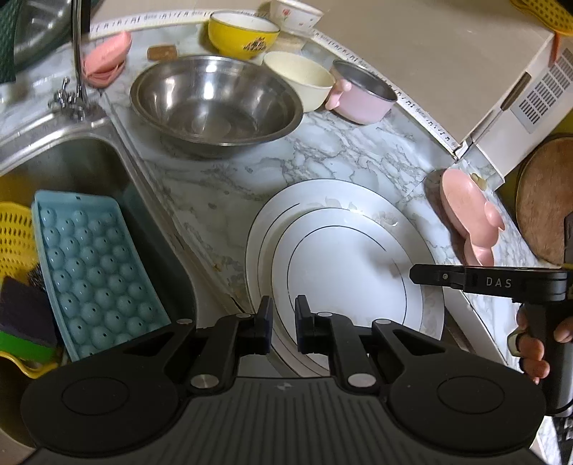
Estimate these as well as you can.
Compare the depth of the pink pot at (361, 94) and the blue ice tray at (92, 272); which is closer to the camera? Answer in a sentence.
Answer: Measured from the camera, the closer of the pink pot at (361, 94) and the blue ice tray at (92, 272) is the blue ice tray.
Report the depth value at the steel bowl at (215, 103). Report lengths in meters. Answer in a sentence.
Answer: From the lens, the steel bowl at (215, 103) is about 0.310 m away.
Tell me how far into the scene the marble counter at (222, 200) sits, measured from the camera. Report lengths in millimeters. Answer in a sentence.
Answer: The z-distance from the camera to the marble counter at (222, 200) is 248 mm.
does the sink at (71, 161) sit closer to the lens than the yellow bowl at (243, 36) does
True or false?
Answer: true
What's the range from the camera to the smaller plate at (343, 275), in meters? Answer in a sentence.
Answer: Looking through the camera, the smaller plate at (343, 275) is about 0.233 m away.
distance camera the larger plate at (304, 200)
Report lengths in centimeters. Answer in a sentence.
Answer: The larger plate at (304, 200) has a depth from the camera of 24.5 cm.
